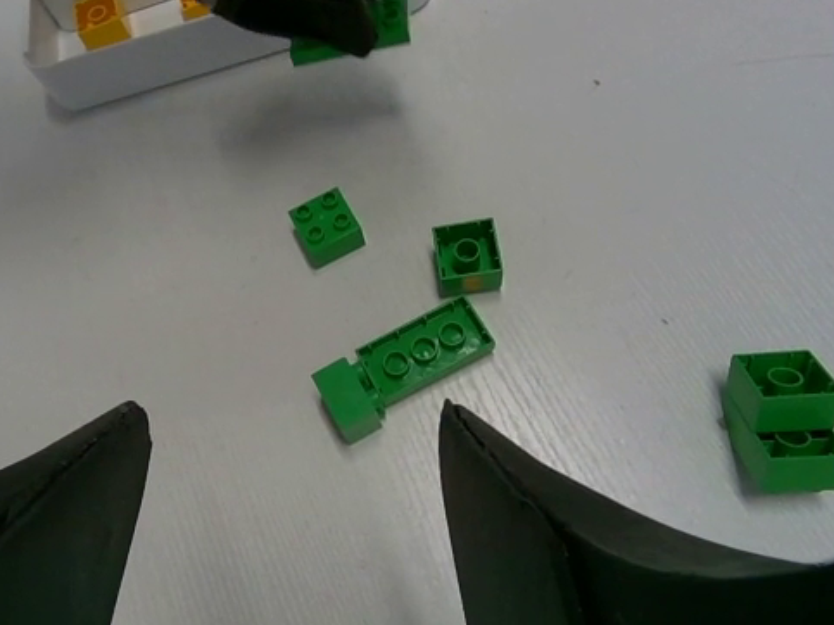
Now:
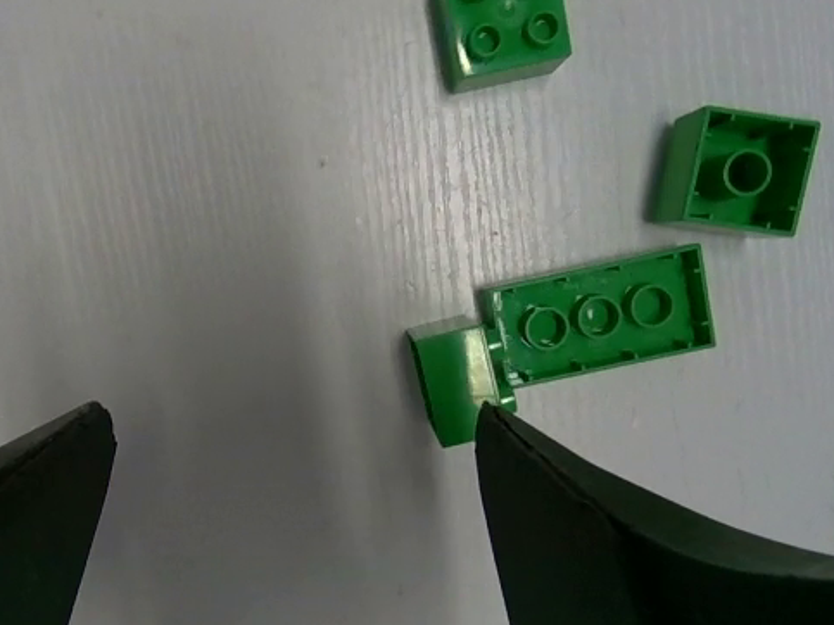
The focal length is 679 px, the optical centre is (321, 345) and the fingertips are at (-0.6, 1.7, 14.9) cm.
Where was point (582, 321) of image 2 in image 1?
[416, 353]
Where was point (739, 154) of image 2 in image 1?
[459, 243]
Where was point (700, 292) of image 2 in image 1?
[475, 317]
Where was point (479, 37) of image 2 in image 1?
[311, 233]
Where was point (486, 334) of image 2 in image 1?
[362, 374]
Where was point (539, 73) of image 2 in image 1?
[354, 245]
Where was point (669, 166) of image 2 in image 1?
[436, 269]
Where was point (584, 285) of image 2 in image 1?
[410, 332]
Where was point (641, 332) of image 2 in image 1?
[451, 349]
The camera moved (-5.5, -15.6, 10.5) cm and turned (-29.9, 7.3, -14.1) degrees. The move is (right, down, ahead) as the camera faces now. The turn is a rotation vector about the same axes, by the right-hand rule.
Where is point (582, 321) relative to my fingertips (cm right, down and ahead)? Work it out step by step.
Match in image 1: (416, 353)
Lens distortion: small
Without the rotation = (416, 353) rotated by (29.9, -7.3, 14.1) degrees = (377, -13)
Shift in y = -13 - 321 = -334 px
Pixels from centre = -13 - 345 = -358 px
Depth = (focal length * move down - pixels from centre * move ahead) / shift = (679 * (-15.6) - (-358) * 10.5) / (-334) = (-10592.4 - (-3759)) / (-334) = -6833.4 / (-334) = 20.5 cm
Right of the camera = (x - centre x) * depth / focal length = (582 - 321) * 20.5 / 679 = 7.9 cm
Down from the camera = (y - centre y) * depth / focal length = (321 - 345) * 20.5 / 679 = -0.7 cm
Offset = (right, down, depth) - fingertips = (7.9, -0.7, 20.5) - (-0.6, 1.7, 14.9) = (8.5, -2.4, 5.6) cm
Would the fingertips close on that exact spot? no
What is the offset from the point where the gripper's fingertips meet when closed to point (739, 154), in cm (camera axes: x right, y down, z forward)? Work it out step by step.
Match in image 1: (459, 243)
Lens distortion: small
Without the rotation = (459, 243) rotated by (29.9, -7.3, 14.1) degrees = (467, -143)
Shift in y = -143 - 154 = -297 px
Pixels from centre = -143 - 345 = -488 px
Depth = (focal length * move down - pixels from centre * move ahead) / shift = (679 * (-15.6) - (-488) * 10.5) / (-297) = (-10592.4 - (-5124)) / (-297) = -5468.4 / (-297) = 18.4 cm
Right of the camera ~ 11.5 cm
Down from the camera ~ -5.3 cm
Offset = (right, down, depth) - fingertips = (11.5, -5.3, 18.4) - (-0.6, 1.7, 14.9) = (12.1, -7.0, 3.5) cm
Would the fingertips close on that exact spot? no
